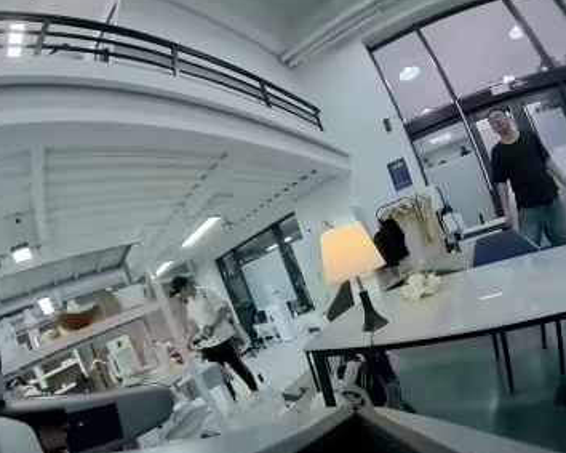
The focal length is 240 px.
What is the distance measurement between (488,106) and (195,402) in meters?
5.126

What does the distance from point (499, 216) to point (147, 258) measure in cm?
413.8

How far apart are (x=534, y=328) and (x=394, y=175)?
2.997 m

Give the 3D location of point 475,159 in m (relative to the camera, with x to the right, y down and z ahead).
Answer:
(2.789, -1.200, 2.965)

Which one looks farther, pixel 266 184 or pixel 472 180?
pixel 266 184

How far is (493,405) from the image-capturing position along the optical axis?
67.8 cm

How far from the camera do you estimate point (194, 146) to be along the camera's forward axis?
2.299 m

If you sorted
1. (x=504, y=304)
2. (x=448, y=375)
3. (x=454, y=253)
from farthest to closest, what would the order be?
1. (x=454, y=253)
2. (x=448, y=375)
3. (x=504, y=304)

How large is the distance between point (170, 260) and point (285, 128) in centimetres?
374.9

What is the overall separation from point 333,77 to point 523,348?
4997mm

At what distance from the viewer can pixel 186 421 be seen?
1.318 meters

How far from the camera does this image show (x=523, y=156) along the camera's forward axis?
1330 millimetres

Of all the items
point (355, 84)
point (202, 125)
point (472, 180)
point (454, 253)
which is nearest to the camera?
point (202, 125)

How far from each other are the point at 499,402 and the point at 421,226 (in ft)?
9.139

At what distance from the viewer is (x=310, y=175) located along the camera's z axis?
465.0 cm

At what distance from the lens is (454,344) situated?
1.422m

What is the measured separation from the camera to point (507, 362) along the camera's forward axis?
0.747 metres

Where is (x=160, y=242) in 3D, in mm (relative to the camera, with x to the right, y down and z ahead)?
(-2295, 223, 4588)

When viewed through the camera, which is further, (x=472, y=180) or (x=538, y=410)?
(x=472, y=180)

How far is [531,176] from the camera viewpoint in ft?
4.196

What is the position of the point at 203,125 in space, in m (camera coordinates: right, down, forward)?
(-0.697, -0.872, 2.162)

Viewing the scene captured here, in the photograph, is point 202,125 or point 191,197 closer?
point 202,125

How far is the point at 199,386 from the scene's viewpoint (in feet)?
4.407
